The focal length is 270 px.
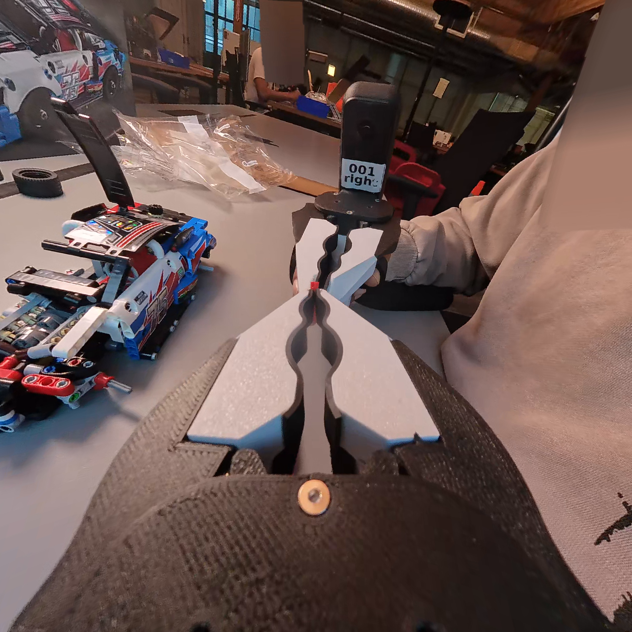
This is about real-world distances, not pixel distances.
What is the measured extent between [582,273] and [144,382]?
330 mm

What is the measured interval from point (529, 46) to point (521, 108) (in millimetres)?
840

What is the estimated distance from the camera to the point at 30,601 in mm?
107

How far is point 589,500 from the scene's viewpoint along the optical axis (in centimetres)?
14.9

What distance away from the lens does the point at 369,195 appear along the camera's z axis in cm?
26.0

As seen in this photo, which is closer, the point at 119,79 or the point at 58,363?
the point at 58,363

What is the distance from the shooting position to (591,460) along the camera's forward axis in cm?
15.5

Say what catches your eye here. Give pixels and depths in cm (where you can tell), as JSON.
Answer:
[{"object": "pin", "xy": [314, 286]}, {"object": "table", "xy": [227, 263], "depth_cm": 34.0}, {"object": "black tyre", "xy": [37, 177], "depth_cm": 34.7}]

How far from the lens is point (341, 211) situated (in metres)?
0.231

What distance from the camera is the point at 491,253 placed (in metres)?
0.343

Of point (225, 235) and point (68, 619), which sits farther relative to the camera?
point (225, 235)

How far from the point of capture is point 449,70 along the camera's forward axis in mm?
4786

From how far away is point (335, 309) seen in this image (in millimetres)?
114

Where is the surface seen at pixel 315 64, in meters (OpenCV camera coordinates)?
(-0.008, -4.170, 4.388)

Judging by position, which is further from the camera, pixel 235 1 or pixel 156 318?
pixel 235 1

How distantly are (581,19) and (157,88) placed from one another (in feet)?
21.588

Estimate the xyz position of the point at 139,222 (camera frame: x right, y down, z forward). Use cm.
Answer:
(-15.2, -8.1, 22.8)

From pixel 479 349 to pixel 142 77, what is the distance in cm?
110.8
